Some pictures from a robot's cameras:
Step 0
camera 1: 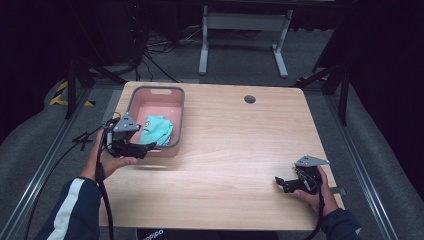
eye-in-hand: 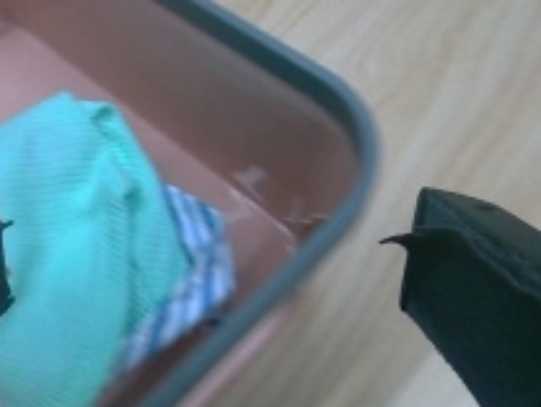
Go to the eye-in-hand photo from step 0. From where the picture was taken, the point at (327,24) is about 13 inches away.
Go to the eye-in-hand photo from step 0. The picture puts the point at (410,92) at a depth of 12 inches.
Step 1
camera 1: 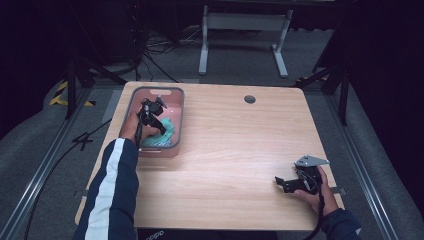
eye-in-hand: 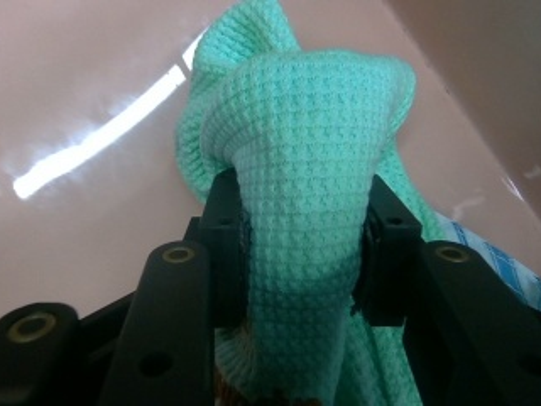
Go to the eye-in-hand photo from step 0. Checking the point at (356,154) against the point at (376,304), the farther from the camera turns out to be the point at (376,304).
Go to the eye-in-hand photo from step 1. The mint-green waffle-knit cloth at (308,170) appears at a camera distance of 3 inches.
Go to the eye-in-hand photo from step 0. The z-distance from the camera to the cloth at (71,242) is 8 inches.
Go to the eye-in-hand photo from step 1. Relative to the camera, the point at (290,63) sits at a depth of 3 inches.
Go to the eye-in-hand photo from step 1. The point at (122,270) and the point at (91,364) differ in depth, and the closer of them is the point at (91,364).
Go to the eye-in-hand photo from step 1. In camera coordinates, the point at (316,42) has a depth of 6 inches.
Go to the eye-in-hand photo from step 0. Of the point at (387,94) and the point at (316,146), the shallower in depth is the point at (316,146).
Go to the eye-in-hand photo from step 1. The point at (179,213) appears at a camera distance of 6 inches.
